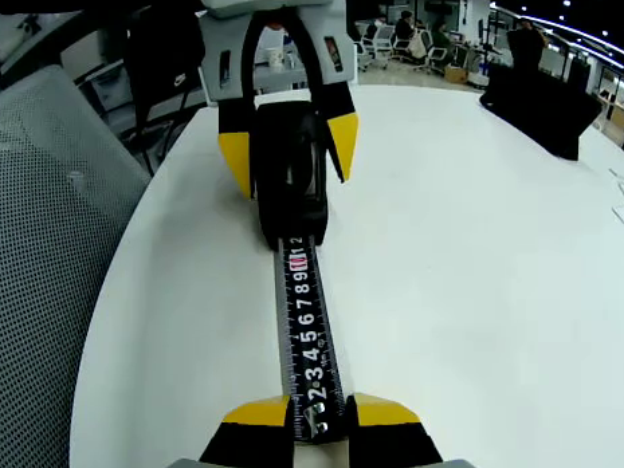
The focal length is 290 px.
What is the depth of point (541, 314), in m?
0.145
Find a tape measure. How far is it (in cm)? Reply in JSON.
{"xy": [309, 362], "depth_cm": 13.1}
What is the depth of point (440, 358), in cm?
13.6
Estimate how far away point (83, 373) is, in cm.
13.4
